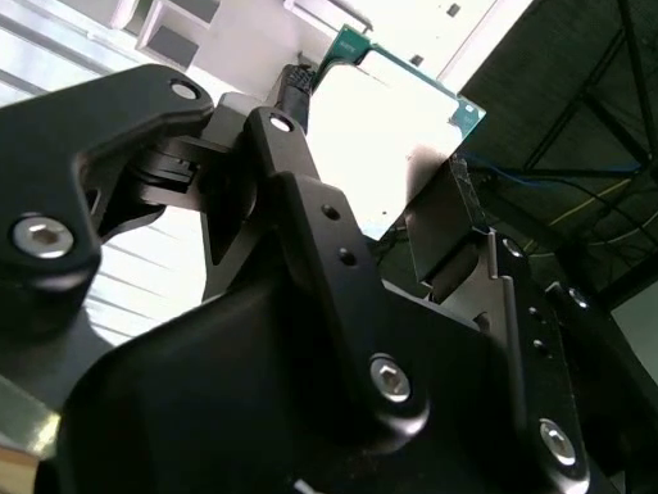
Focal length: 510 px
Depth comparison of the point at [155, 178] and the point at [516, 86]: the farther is the point at [516, 86].
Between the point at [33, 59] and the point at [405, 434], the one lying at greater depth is the point at [33, 59].
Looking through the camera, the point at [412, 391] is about 69 mm away.
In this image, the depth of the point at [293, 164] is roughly 100 mm.
